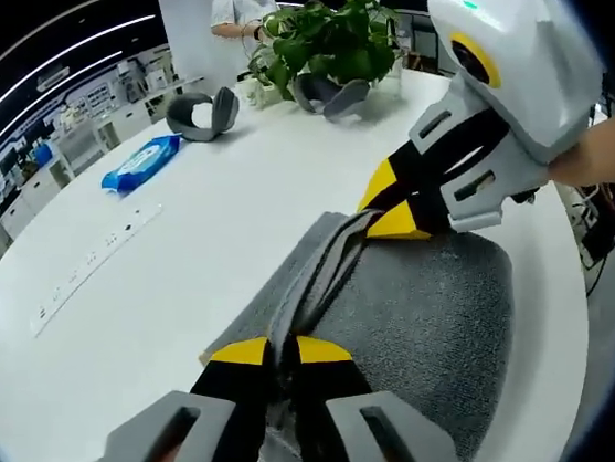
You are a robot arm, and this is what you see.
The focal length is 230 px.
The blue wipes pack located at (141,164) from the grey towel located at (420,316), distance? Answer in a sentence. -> The straight-line distance between the blue wipes pack located at (141,164) and the grey towel located at (420,316) is 464 millimetres.
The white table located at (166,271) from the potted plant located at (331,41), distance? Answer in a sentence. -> The straight-line distance between the white table located at (166,271) and the potted plant located at (331,41) is 504 millimetres.
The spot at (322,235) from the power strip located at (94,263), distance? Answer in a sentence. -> The straight-line distance between the spot at (322,235) and the power strip located at (94,263) is 291 millimetres.
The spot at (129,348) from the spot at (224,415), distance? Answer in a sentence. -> The straight-line distance between the spot at (129,348) and the spot at (224,415) is 164 millimetres.
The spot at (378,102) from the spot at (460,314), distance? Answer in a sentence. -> The straight-line distance between the spot at (378,102) and the spot at (460,314) is 571 millimetres.
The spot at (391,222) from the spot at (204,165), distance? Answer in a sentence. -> The straight-line distance between the spot at (391,222) and the spot at (204,165) is 312 millimetres.
